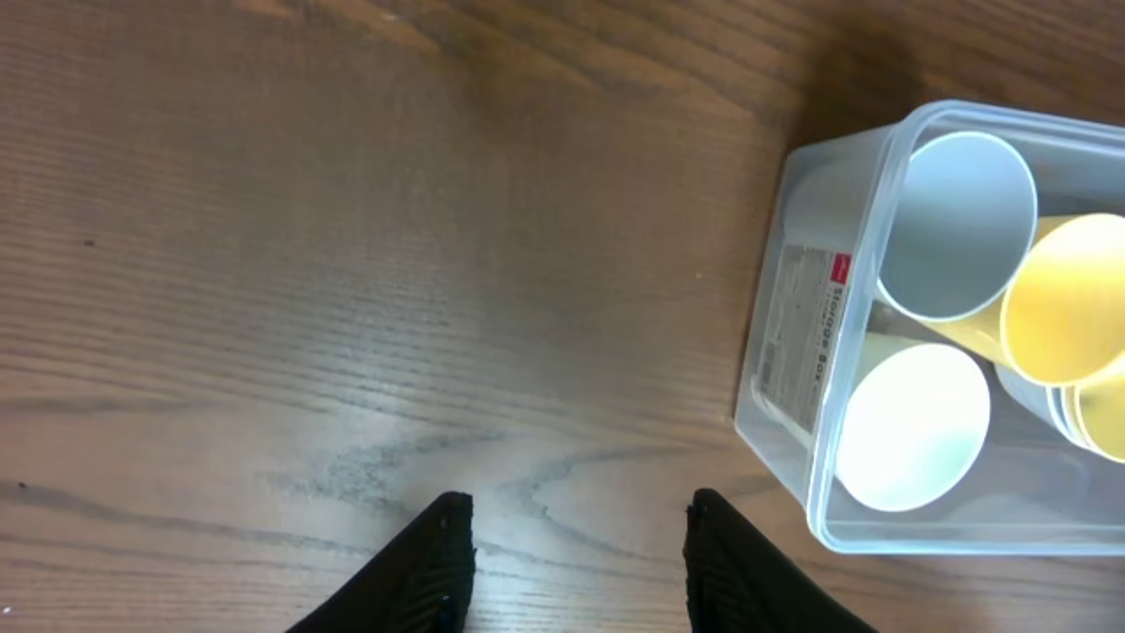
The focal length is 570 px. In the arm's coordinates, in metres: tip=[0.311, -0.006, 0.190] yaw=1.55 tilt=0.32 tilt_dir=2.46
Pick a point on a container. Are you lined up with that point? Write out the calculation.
Container: at (784, 352)
Where the gripper would land: (485, 305)
Gap right in the image ≈ 0.138 m
Gap up in the image ≈ -0.018 m
Image right, in the arm's axes = (cos(yaw), sin(yaw)) = (cos(1.55), sin(1.55)) = (0.021, 1.000)
Image up, in the arm's axes = (-sin(yaw), cos(yaw)) = (-1.000, 0.021)
Move = gap right × image right + gap up × image up = 0.138 × (0.021, 1.000) + (-0.018) × (-1.000, 0.021) = (0.021, 0.138) m
New position = tip + move = (0.311, -0.006) + (0.021, 0.138) = (0.332, 0.132) m
Length of the move = √(0.021² + 0.138²) = 0.140 m
Lined up (within 0.02 m)? 0.140 ≥ 0.02, so no
